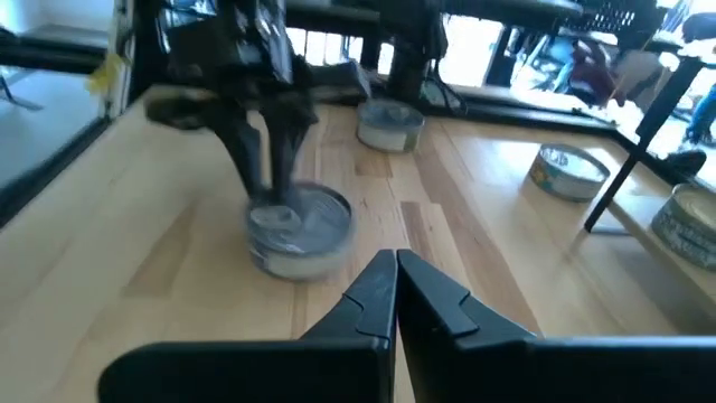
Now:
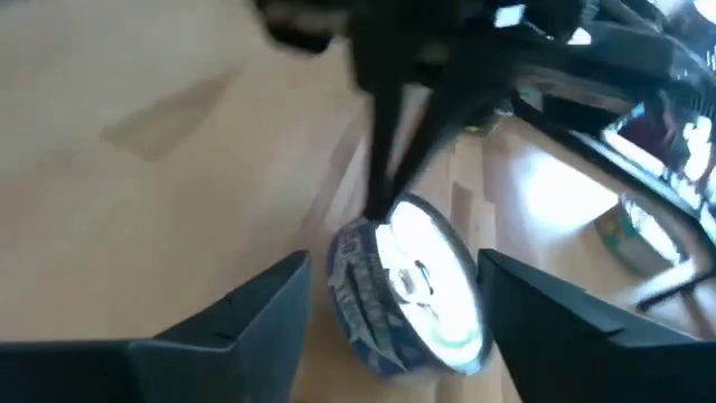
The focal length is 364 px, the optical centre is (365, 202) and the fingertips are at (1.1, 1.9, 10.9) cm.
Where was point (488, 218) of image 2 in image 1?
[438, 216]
